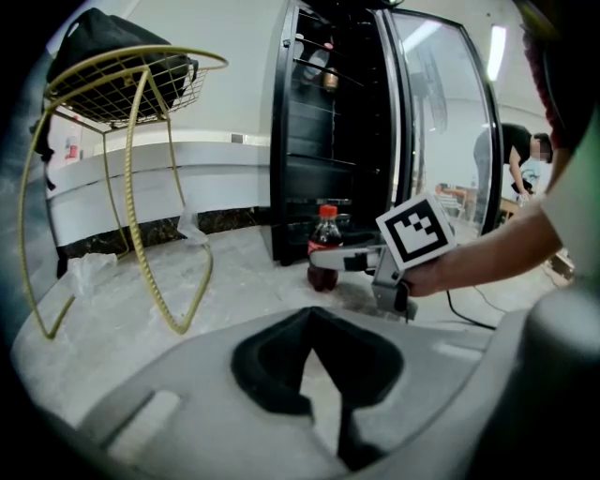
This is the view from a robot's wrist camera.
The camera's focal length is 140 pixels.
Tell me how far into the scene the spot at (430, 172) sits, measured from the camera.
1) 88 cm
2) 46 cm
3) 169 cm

1)

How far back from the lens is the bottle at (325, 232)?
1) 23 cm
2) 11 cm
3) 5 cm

1)

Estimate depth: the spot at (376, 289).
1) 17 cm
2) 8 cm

1)

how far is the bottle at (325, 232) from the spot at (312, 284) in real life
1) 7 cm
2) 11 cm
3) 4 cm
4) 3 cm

2)

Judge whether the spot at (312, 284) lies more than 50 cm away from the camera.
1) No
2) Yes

1)

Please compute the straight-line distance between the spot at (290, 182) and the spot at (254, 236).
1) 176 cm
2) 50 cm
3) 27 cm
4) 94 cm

3)

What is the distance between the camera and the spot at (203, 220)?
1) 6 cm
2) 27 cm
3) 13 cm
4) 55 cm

4)

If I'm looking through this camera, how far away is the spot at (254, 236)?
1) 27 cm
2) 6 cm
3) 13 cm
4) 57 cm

4)

